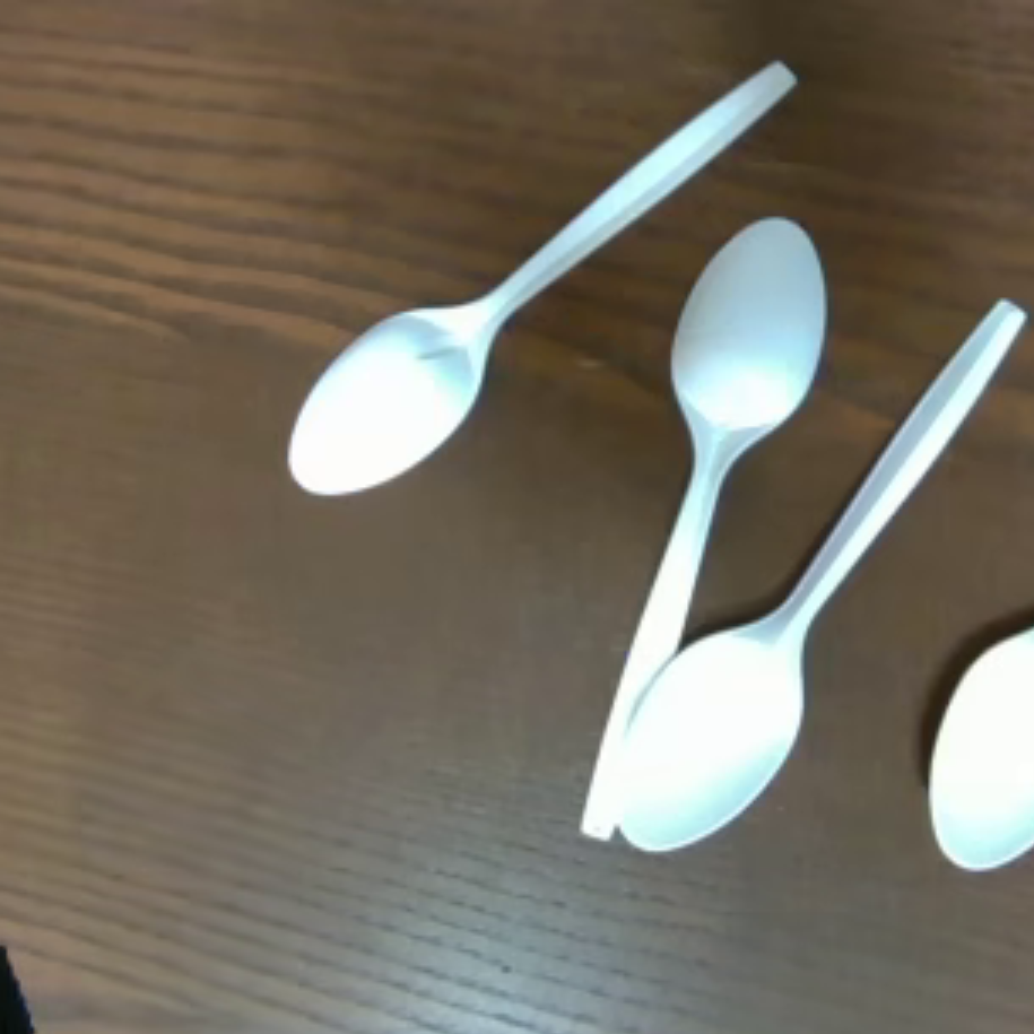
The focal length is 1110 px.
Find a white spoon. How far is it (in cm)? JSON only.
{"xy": [713, 727], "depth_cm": 27.8}
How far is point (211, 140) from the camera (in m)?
0.307
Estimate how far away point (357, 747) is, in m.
0.297
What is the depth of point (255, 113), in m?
0.306
